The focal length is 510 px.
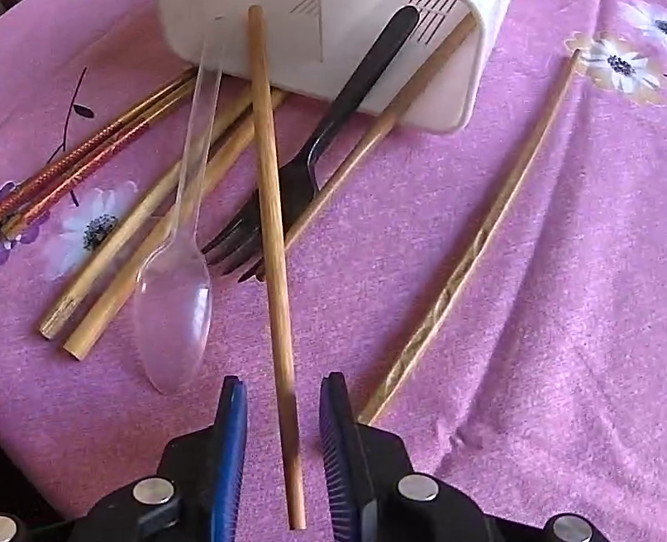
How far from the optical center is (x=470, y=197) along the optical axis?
185 millimetres

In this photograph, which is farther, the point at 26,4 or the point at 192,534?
the point at 26,4

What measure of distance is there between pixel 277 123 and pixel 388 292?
92 mm

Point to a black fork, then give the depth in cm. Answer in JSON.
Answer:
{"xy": [322, 139], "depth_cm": 19.4}

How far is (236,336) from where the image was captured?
0.160 m

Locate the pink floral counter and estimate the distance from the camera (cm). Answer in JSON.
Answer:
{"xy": [612, 306], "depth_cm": 15.9}

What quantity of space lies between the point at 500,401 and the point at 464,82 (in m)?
0.112

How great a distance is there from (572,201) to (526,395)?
0.269 feet

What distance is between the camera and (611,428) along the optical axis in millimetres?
137

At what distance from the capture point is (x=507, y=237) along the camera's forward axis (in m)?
0.175

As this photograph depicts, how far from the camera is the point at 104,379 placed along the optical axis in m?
0.153

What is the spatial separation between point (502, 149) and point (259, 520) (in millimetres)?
164

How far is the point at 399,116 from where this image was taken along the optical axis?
19.5cm

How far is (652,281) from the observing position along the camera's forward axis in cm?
16.3

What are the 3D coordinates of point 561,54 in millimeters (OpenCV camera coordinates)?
(123, -112, 233)

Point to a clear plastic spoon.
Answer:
[177,306]

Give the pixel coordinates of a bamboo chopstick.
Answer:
(271,222)

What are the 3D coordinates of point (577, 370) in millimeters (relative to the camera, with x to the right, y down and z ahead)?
(78, 31, 148)

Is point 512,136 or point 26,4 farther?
point 26,4

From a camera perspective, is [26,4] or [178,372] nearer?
[178,372]

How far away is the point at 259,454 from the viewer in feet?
0.457
